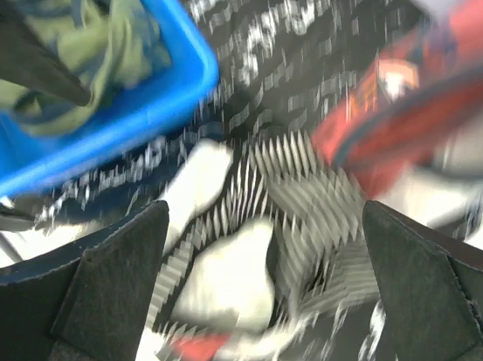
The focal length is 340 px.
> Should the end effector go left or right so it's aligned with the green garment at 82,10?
left
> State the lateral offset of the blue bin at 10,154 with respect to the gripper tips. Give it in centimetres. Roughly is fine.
left by 34 centimetres
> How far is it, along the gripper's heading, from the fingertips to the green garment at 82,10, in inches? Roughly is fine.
14 inches
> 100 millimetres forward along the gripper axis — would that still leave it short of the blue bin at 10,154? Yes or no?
yes
